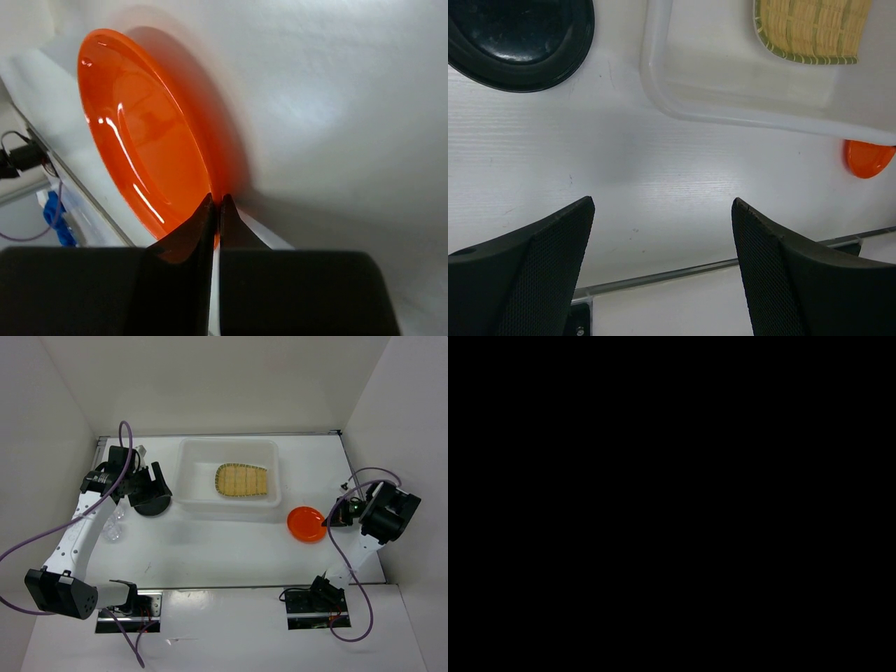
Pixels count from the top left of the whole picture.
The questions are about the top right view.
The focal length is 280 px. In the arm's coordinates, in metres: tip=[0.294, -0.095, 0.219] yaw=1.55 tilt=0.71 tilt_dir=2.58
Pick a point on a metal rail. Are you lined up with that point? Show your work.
Metal rail: at (658, 276)
Going straight down, the gripper lands at: (597, 137)
Error right in the image ≈ 0.080 m
Error up in the image ≈ -0.231 m
Image right, in the arm's axes = (cos(yaw), sin(yaw)) = (cos(1.55), sin(1.55)) = (0.021, 1.000)
Image up, in the arm's axes = (-sin(yaw), cos(yaw)) = (-1.000, 0.021)
Move = error right * image right + error up * image up = 0.080 * (0.021, 1.000) + (-0.231) * (-1.000, 0.021) = (0.233, 0.075) m
Goal = tip + move = (0.294, -0.095) + (0.233, 0.075) = (0.527, -0.020) m
Distance to move = sqrt(0.233^2 + 0.075^2) = 0.245 m
Lined up (within 0.02 m)? 0.245 >= 0.02, so no
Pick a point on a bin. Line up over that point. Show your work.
Bin: at (658, 91)
Going straight down, the gripper lands at: (597, 137)
Error right in the image ≈ 0.030 m
Error up in the image ≈ 0.057 m
Image right, in the arm's axes = (cos(yaw), sin(yaw)) = (cos(1.55), sin(1.55)) = (0.021, 1.000)
Image up, in the arm's axes = (-sin(yaw), cos(yaw)) = (-1.000, 0.021)
Move = error right * image right + error up * image up = 0.030 * (0.021, 1.000) + 0.057 * (-1.000, 0.021) = (-0.056, 0.031) m
Goal = tip + move = (0.294, -0.095) + (-0.056, 0.031) = (0.238, -0.064) m
Distance to move = sqrt((-0.056)^2 + 0.031^2) = 0.064 m
Lined up already (within 0.02 m)? 0.064 >= 0.02, so no
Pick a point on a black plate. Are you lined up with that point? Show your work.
Black plate: at (518, 42)
Going straight down, the gripper lands at: (597, 137)
Error right in the image ≈ -0.073 m
Error up in the image ≈ 0.102 m
Image right, in the arm's axes = (cos(yaw), sin(yaw)) = (cos(1.55), sin(1.55)) = (0.021, 1.000)
Image up, in the arm's axes = (-sin(yaw), cos(yaw)) = (-1.000, 0.021)
Move = error right * image right + error up * image up = -0.073 * (0.021, 1.000) + 0.102 * (-1.000, 0.021) = (-0.104, -0.071) m
Goal = tip + move = (0.294, -0.095) + (-0.104, -0.071) = (0.190, -0.166) m
Distance to move = sqrt((-0.104)^2 + (-0.071)^2) = 0.126 m
Lined up (within 0.02 m)? 0.126 >= 0.02, so no
